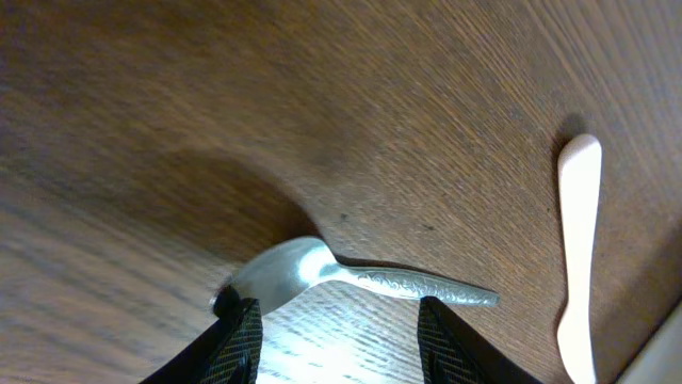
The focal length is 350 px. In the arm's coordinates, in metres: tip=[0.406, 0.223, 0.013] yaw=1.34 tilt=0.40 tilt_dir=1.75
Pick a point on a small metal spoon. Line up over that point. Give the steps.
Small metal spoon: at (299, 265)
Going straight down, the gripper lands at: (314, 274)
Offset right in the picture: about -0.005 m
Offset up in the picture: about 0.004 m
Picture right, in the arm's axes = (cos(yaw), sin(yaw)) = (cos(1.34), sin(1.34)) = (0.229, 0.973)
Picture up, in the arm's axes = (-sin(yaw), cos(yaw)) = (-0.973, 0.229)
Move = offset right * picture right + offset up * picture up = -0.005 * (0.229, 0.973) + 0.004 * (-0.973, 0.229) = (-0.005, -0.004) m
New position = tip + move = (0.406, 0.223) + (-0.005, -0.004) = (0.401, 0.219) m
Distance to move = sqrt((-0.005)^2 + (-0.004)^2) = 0.006 m
Lined up to begin with (within 0.02 m)? 0.006 < 0.02, so yes
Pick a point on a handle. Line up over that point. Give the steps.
Handle: at (399, 283)
Going straight down, the gripper lands at: (314, 274)
Offset right in the picture: about 0.034 m
Offset up in the picture: about -0.012 m
Picture right, in the arm's axes = (cos(yaw), sin(yaw)) = (cos(1.34), sin(1.34)) = (0.229, 0.973)
Picture up, in the arm's axes = (-sin(yaw), cos(yaw)) = (-0.973, 0.229)
Move = offset right * picture right + offset up * picture up = 0.034 * (0.229, 0.973) + (-0.012) * (-0.973, 0.229) = (0.019, 0.030) m
New position = tip + move = (0.406, 0.223) + (0.019, 0.030) = (0.425, 0.253) m
Distance to move = sqrt(0.019^2 + 0.030^2) = 0.036 m
Lined up to begin with (within 0.02 m)? 0.036 >= 0.02, so no
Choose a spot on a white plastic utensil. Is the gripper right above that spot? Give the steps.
White plastic utensil: at (581, 154)
Going straight down, the gripper lands at: (314, 274)
Offset right in the picture: about 0.115 m
Offset up in the picture: about 0.034 m
Picture right, in the arm's axes = (cos(yaw), sin(yaw)) = (cos(1.34), sin(1.34)) = (0.229, 0.973)
Picture up, in the arm's axes = (-sin(yaw), cos(yaw)) = (-0.973, 0.229)
Move = offset right * picture right + offset up * picture up = 0.115 * (0.229, 0.973) + 0.034 * (-0.973, 0.229) = (-0.007, 0.120) m
New position = tip + move = (0.406, 0.223) + (-0.007, 0.120) = (0.399, 0.343) m
Distance to move = sqrt((-0.007)^2 + 0.120^2) = 0.120 m
Lined up (within 0.02 m)? 0.120 >= 0.02, so no
